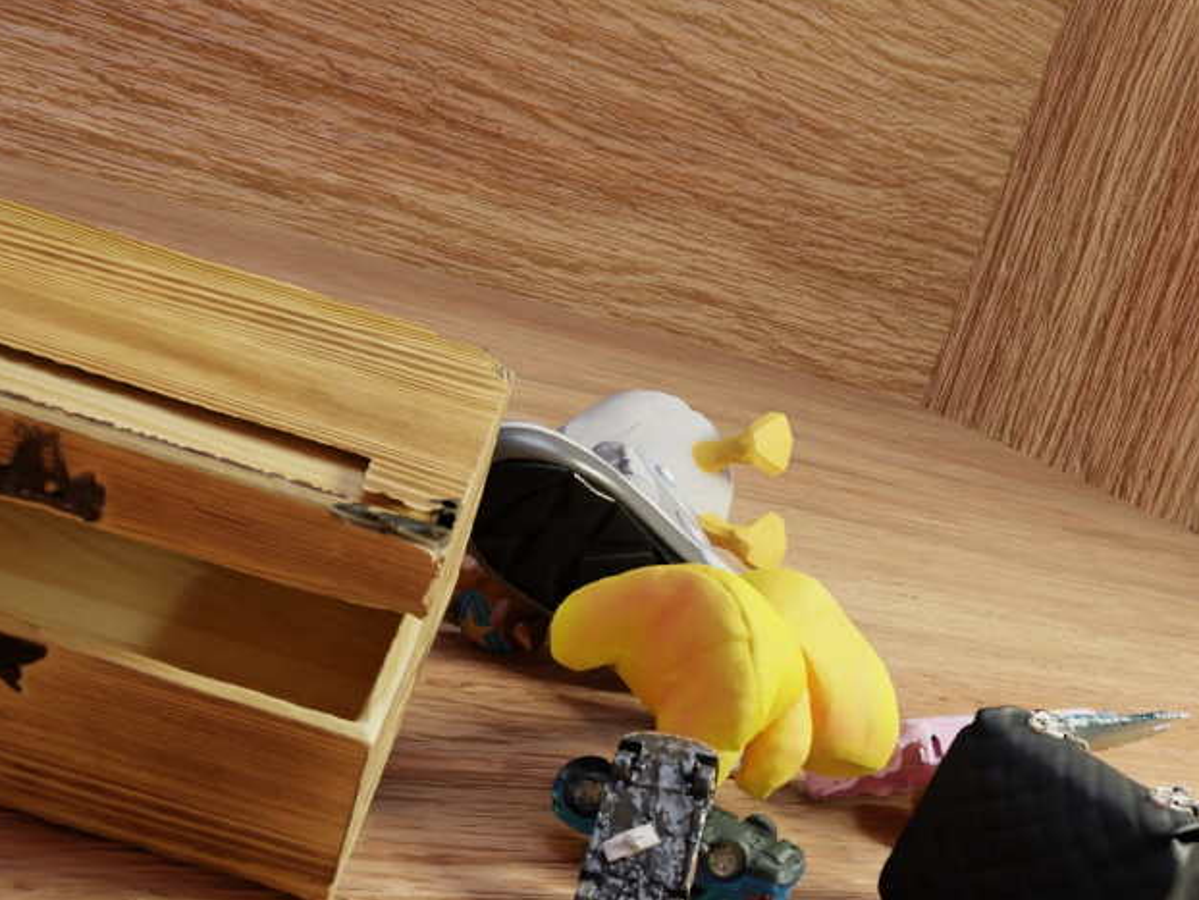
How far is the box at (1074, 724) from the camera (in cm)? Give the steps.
Opposite edges: (808, 797), (1179, 712)
True size: about 22.0 cm
Size in the image = sqrt((1179 - 808)^2 + (797 - 712)^2) = 381 px
Focal length: about 1770 px
Depth = focal length * true size / size in the image = 1770 * 22.0 / 381 = 102.2 cm
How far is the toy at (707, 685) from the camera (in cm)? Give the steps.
Opposite edges: (614, 575), (882, 768)
True size: about 15.9 cm
Size in the image = sqrt((882 - 614)^2 + (768 - 575)^2) = 330 px
Depth = focal length * true size / size in the image = 1770 * 15.9 / 330 = 85.3 cm
